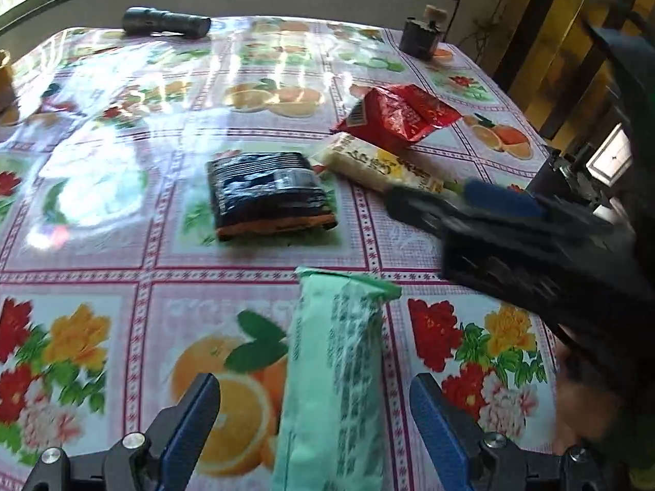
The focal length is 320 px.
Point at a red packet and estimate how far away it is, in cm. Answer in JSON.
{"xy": [398, 115], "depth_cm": 18.6}
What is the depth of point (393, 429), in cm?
13.3
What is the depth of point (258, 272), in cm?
16.0
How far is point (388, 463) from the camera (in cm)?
12.6
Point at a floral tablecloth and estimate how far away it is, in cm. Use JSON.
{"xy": [61, 275], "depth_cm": 14.0}
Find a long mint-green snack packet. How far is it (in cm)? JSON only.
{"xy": [334, 418], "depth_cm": 11.0}
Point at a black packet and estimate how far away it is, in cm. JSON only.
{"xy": [269, 195], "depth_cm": 16.0}
